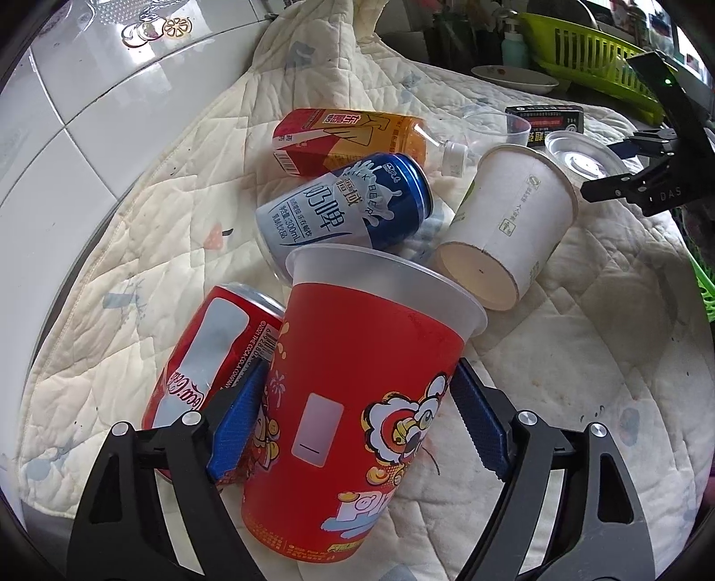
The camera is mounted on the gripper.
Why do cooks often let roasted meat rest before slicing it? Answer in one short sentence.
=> Resting helps the meat keep more of its juices when it is cut.
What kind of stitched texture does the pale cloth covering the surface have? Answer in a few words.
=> A quilted texture
The blue milk-beer can near column 344, row 210 farther than the white paper cup near column 510, row 228 by in mm? Answer in a sentence.
=> The blue milk-beer can near column 344, row 210 sits 41 mm further back.
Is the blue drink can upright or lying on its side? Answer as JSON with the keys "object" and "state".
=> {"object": "blue drink can", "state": "lying on its side"}
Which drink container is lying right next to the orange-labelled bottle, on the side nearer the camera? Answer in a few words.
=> The blue can
Is the orange tea bottle near column 353, row 139 further away from the camera than the red plastic cup near column 358, row 425?
=> Yes
